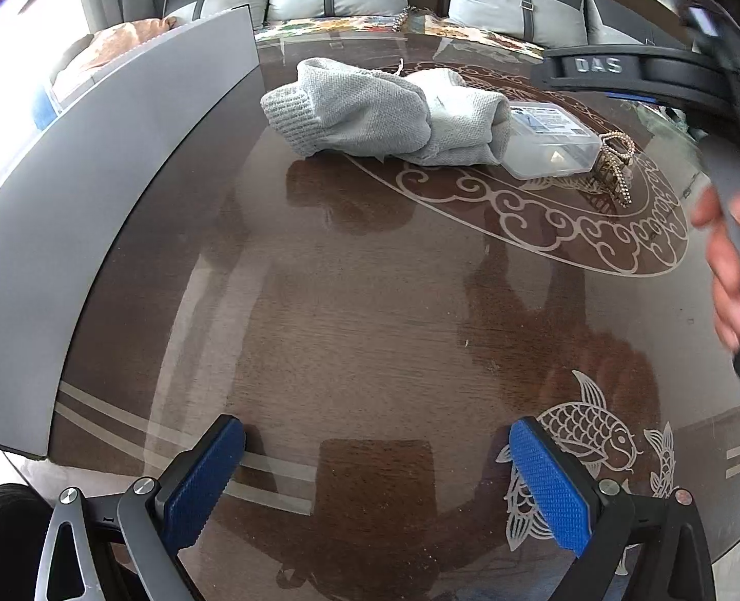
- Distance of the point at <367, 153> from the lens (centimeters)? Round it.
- Approximately 18cm.
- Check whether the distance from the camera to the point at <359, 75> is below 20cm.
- Yes.
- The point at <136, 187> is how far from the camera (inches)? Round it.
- Approximately 7in.
